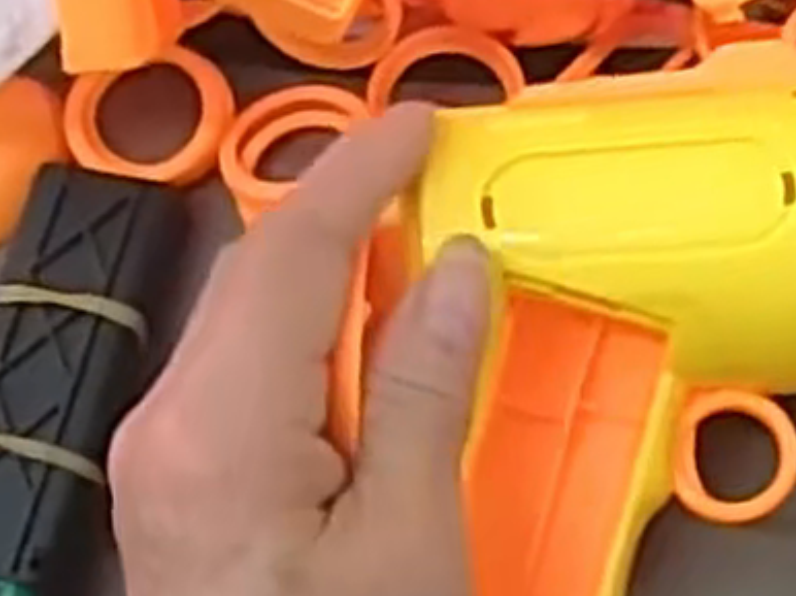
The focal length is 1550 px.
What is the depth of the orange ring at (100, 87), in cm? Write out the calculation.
Endpoints: (62, 115), (235, 115)
Physical span: about 3.8 cm
Span in pixels = 235 - 62 = 173 px
Distance from the camera = focal length * physical span / span in pixels = 1550 * 3.8 / 173 = 34.0 cm
